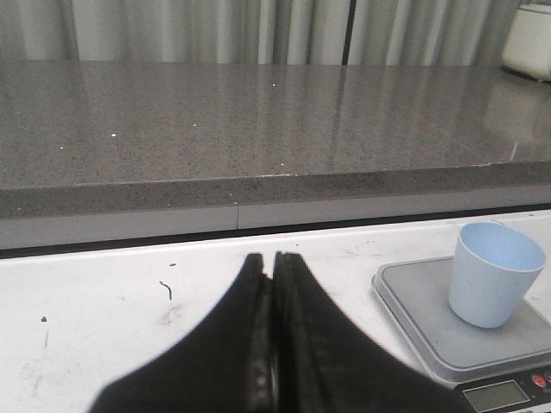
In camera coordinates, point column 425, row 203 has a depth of 64.0 cm.
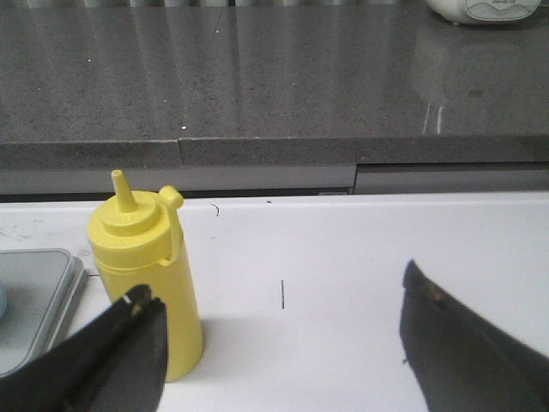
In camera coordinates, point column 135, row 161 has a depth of 52.2 cm.
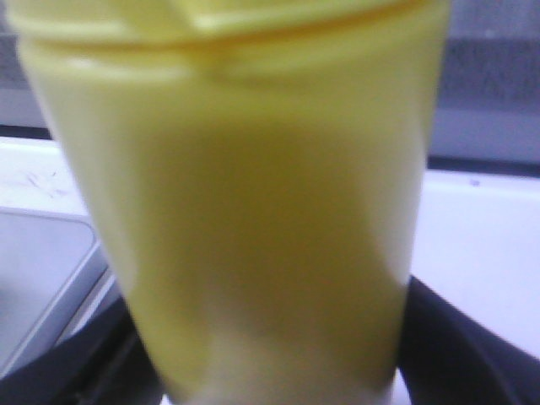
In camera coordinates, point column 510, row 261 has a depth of 23.5 cm.
